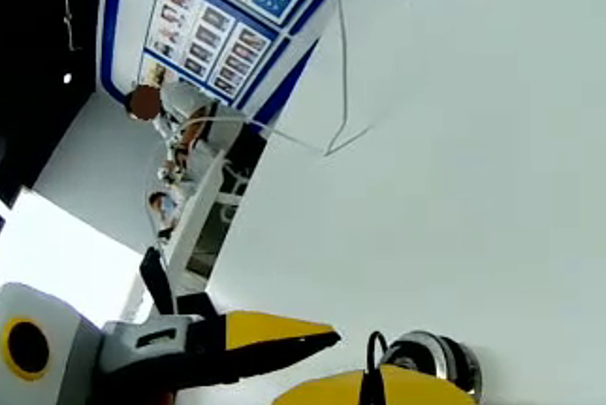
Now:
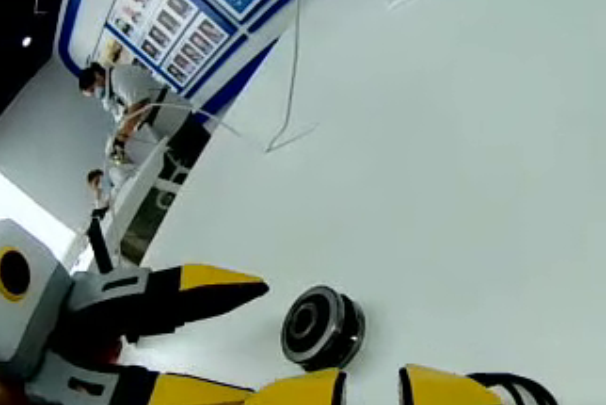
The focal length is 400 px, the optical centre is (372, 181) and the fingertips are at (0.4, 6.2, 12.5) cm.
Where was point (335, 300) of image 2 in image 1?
[440, 349]
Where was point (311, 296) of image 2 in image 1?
[404, 345]
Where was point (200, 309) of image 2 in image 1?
[256, 364]
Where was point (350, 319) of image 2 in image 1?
[464, 372]
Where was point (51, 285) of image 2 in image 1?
[76, 351]
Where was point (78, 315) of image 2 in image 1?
[114, 377]
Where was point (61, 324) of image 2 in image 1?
[96, 389]
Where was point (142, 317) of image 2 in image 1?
[187, 375]
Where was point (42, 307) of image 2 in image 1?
[70, 378]
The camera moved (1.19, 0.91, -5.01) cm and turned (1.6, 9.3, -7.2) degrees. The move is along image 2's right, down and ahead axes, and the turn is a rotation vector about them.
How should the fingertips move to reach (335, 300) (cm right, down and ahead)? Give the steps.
Match in image 1: (440, 349)
Lens distortion: too large to triangulate
Estimated depth ≈ 17.8 cm
Right of the camera ≈ -1.7 cm
Down from the camera ≈ 5.5 cm
From the fingertips = (right, down, depth) - fingertips = (-1.7, 5.5, 17.8) - (0.4, 6.2, 12.5) = (-2.1, -0.7, 5.3) cm
Between the fingers? no
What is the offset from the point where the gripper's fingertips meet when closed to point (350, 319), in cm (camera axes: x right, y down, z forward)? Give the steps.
Match in image 1: (464, 372)
Lens distortion: too large to triangulate
Estimated depth ≈ 17.5 cm
Right of the camera ≈ -1.0 cm
Down from the camera ≈ 6.3 cm
From the fingertips = (right, down, depth) - fingertips = (-1.0, 6.3, 17.5) - (0.4, 6.2, 12.5) = (-1.4, 0.1, 5.0) cm
Between the fingers? no
